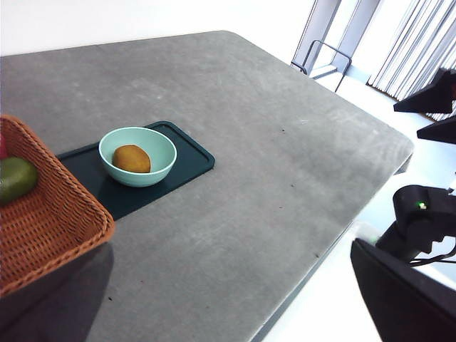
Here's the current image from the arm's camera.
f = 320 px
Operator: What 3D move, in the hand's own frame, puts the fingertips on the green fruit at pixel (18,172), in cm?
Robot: Left: 28.5 cm, down: 8.1 cm, forward: 29.7 cm.
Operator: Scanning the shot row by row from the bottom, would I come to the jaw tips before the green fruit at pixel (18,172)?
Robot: Yes.
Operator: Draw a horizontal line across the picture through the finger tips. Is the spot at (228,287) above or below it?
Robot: Below.
